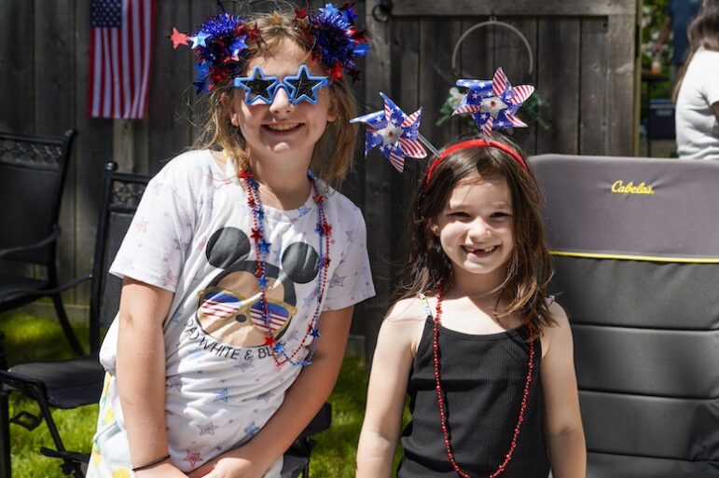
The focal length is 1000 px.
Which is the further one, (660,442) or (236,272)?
(660,442)

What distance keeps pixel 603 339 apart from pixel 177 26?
319 centimetres

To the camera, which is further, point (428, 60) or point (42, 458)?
point (428, 60)

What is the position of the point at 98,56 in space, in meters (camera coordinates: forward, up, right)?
(5.27, 0.96, -1.38)

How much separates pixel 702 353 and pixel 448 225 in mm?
978

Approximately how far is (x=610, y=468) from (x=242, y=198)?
129 cm

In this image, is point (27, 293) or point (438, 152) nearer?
point (438, 152)

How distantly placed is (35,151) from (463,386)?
3.29 m

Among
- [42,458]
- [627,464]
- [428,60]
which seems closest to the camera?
[627,464]

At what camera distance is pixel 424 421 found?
2.15 m

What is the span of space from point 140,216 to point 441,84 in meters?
2.59

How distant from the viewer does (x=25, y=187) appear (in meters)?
4.61

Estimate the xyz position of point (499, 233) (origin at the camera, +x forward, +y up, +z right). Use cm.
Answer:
(210, 1, 29)

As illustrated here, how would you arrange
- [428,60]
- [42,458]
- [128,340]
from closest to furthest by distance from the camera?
[128,340], [42,458], [428,60]

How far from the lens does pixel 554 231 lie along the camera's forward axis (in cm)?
278

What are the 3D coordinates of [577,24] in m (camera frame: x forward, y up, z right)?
(4.32, 0.93, 0.94)

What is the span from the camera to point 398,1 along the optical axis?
4398 mm

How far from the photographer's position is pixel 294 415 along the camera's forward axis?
222cm

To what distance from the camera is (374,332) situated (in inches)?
176

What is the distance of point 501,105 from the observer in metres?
2.15

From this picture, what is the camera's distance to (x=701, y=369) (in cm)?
269

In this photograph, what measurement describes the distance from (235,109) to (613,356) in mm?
1258

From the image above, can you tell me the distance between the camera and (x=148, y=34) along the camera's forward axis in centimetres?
516
